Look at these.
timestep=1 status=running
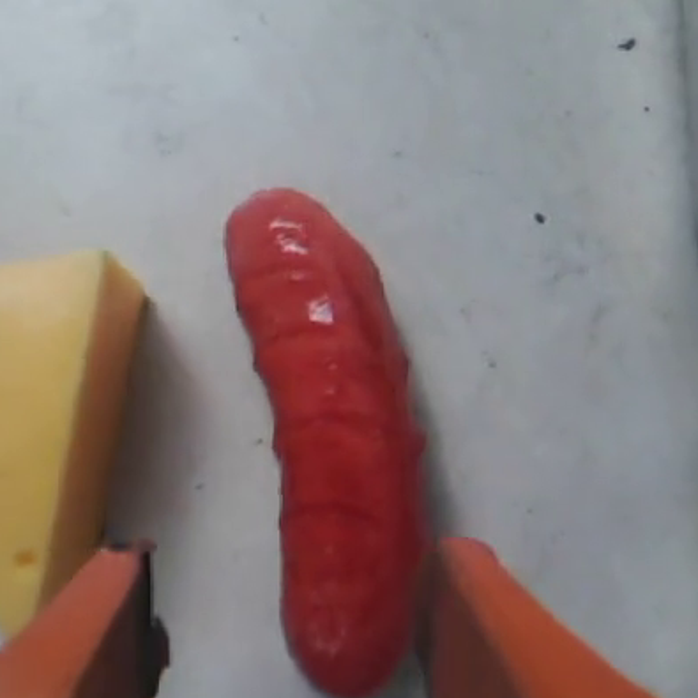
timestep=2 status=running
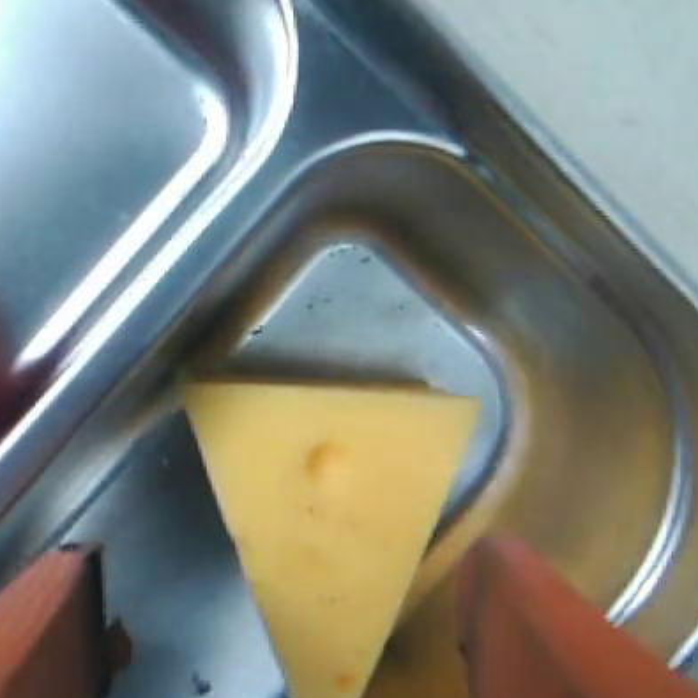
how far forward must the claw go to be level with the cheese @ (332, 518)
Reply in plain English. To be level with the cheese @ (332, 518), the gripper must still advance 3.2 centimetres.
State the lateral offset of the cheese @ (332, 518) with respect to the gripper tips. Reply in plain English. To line the gripper up with the cheese @ (332, 518), it needs to move 0.7 centimetres right.
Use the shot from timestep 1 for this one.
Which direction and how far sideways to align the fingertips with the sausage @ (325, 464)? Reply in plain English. Relative to the jaws, the side-to-side position of the sausage @ (325, 464) is 0.6 centimetres right.
